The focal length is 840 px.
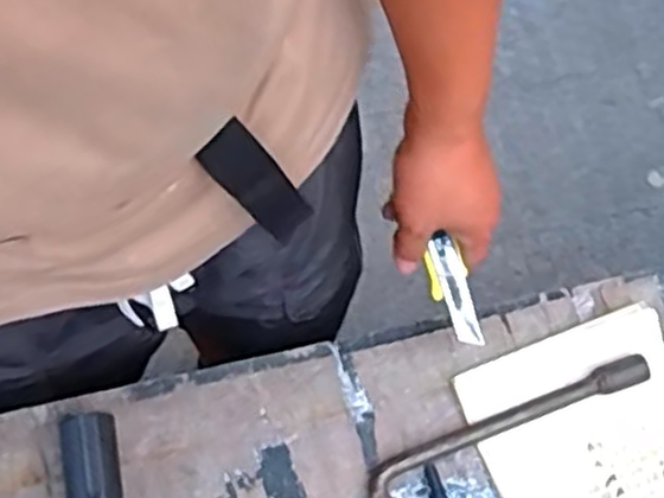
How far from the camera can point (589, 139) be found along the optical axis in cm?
151.4

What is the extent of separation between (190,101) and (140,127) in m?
0.022

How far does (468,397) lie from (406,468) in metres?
0.075

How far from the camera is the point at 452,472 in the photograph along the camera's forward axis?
2.144 ft

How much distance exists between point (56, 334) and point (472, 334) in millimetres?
311

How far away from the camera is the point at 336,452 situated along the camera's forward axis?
2.152 ft

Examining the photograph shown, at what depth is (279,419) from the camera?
66.9 cm

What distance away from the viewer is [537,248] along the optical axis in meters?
1.452

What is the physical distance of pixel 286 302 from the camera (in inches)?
27.84

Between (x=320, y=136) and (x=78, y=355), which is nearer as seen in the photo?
(x=320, y=136)

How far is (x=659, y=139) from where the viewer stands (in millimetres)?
1521

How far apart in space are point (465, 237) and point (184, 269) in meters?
0.202

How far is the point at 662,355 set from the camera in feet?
2.201

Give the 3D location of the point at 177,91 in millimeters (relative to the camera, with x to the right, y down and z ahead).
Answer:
(-58, -59, 323)

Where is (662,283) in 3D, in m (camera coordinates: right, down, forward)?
(0.281, 0.030, 0.699)

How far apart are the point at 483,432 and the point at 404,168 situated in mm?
221

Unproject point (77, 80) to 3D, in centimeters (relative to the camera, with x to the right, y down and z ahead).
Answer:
(-8.4, -5.6, 28.9)

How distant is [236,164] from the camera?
0.460m

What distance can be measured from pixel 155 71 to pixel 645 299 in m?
0.522
